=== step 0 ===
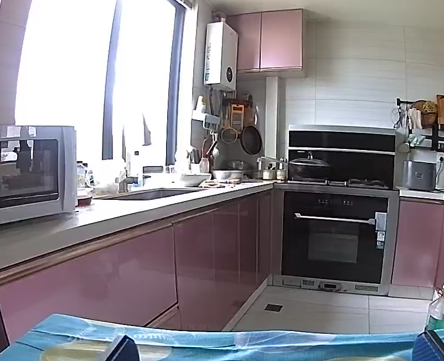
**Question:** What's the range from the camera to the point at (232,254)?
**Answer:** 5.8 ft

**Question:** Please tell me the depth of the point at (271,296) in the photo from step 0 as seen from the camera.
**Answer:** 7.5 ft

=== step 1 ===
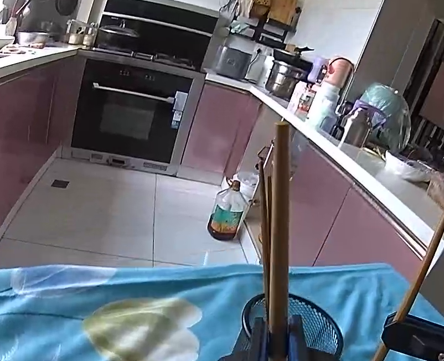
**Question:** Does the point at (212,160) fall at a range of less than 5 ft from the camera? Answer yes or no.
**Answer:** No

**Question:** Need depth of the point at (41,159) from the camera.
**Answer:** 6.3 ft

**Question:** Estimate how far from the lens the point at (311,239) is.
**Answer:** 3.9 ft

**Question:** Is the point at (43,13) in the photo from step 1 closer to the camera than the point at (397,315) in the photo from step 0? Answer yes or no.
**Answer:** No

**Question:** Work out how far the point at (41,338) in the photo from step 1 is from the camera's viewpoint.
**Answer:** 0.9 ft

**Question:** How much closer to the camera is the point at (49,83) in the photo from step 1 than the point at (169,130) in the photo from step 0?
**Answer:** 2.7 ft

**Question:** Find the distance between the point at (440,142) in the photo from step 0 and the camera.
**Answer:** 8.0 ft

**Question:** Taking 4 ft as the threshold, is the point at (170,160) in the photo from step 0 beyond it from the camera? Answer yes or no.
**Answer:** Yes

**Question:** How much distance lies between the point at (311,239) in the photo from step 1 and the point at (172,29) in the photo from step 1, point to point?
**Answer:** 6.6 ft

